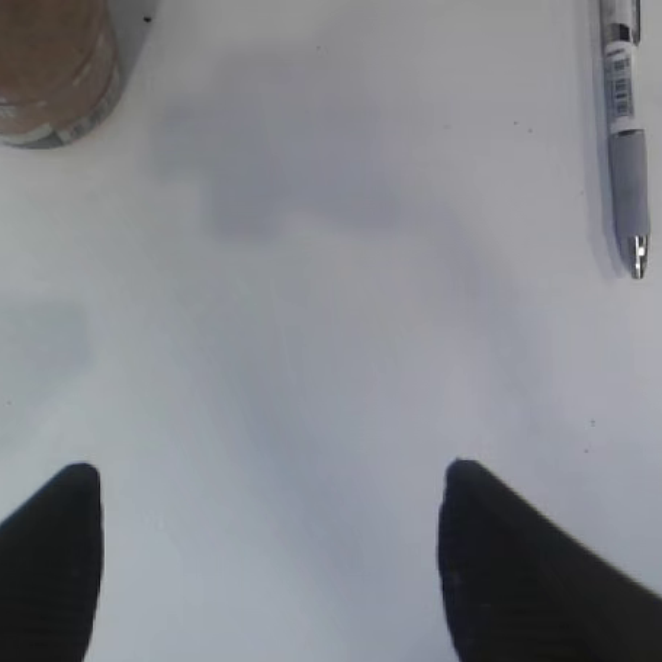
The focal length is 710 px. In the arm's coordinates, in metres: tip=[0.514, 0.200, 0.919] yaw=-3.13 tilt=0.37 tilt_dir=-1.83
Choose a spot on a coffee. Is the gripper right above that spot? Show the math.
Coffee: at (13, 66)
Going straight down, the gripper lands at: (225, 406)
Offset right in the image: about -0.057 m
Offset up in the image: about 0.096 m
Image right, in the arm's axes = (cos(yaw), sin(yaw)) = (cos(-3.13), sin(-3.13)) = (-1.000, -0.012)
Image up, in the arm's axes = (-sin(yaw), cos(yaw)) = (0.012, -1.000)
Move = offset right * image right + offset up * image up = -0.057 * (-1.000, -0.012) + 0.096 * (0.012, -1.000) = (0.058, -0.095) m
Goal = tip + move = (0.514, 0.200) + (0.058, -0.095) = (0.572, 0.105) m
Distance to move = sqrt(0.058^2 + (-0.095)^2) = 0.111 m
Lined up (within 0.02 m)? 0.111 >= 0.02, so no
